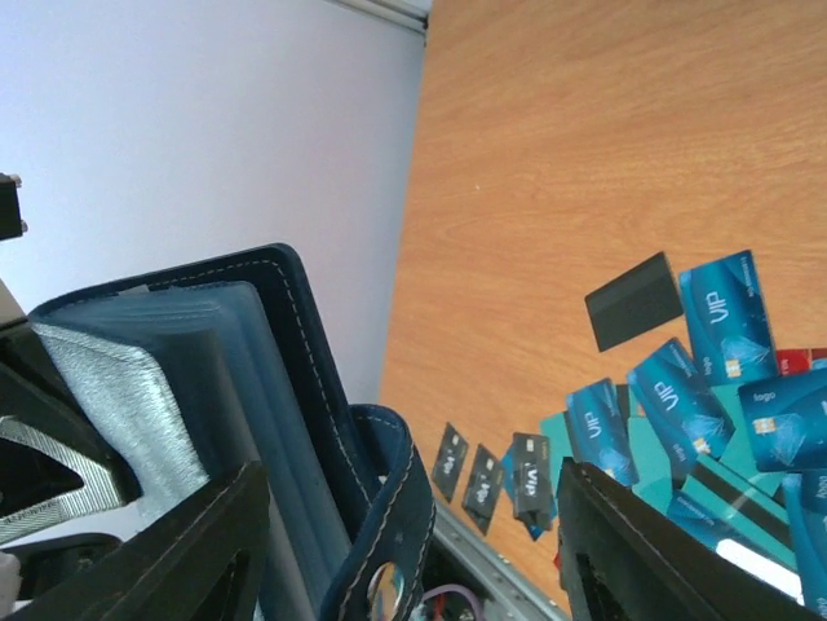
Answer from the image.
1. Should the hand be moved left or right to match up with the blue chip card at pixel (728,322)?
right
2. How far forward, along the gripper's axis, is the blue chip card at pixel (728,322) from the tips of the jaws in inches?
about 9.2 inches
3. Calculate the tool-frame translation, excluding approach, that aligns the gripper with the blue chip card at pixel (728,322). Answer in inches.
8.4 inches right, then 3.4 inches down
